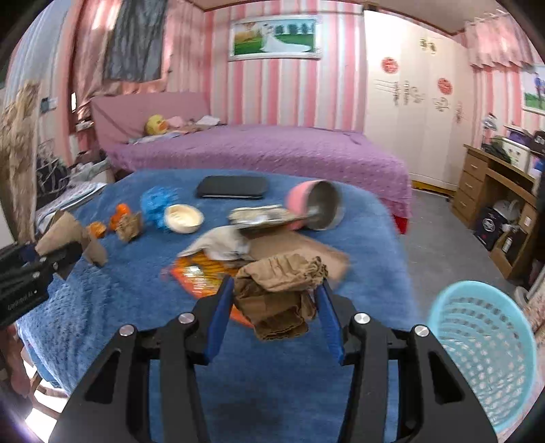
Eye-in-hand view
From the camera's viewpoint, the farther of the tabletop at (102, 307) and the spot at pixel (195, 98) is the spot at pixel (195, 98).
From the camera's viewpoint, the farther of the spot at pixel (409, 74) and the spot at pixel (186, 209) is the spot at pixel (409, 74).
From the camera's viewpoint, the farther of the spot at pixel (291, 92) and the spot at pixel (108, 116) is the spot at pixel (291, 92).
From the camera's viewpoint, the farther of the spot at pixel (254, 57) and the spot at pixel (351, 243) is the spot at pixel (254, 57).
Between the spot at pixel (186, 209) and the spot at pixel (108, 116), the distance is one hundred seventy-eight centimetres.
